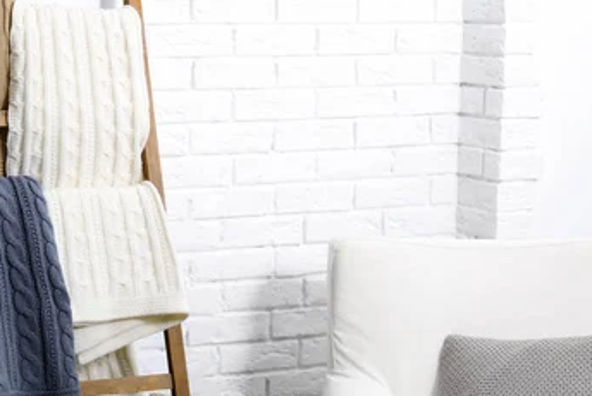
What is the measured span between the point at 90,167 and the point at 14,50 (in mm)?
286

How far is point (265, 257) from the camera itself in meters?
3.57

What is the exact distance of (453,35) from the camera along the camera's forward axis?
12.3 feet

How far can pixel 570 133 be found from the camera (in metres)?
3.73

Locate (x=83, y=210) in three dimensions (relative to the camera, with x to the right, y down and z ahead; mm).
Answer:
(-435, 26, 3119)

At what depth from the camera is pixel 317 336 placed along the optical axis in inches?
144

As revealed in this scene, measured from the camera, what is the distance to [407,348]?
3248 millimetres

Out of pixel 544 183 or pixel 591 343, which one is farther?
pixel 544 183

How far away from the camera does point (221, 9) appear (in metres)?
3.44

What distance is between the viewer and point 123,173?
3197 millimetres

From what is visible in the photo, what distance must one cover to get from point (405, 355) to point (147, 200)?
0.64m

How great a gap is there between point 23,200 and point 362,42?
1.01 m

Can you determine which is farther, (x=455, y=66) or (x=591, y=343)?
(x=455, y=66)

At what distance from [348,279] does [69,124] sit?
68 cm

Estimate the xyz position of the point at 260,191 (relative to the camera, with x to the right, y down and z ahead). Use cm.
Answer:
(-8, -1, 354)

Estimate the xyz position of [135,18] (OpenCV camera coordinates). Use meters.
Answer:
(-0.34, -0.38, 3.21)

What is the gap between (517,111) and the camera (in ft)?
12.0

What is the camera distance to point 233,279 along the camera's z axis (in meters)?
3.54

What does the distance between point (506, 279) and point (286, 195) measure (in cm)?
57

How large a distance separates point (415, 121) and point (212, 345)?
74 cm
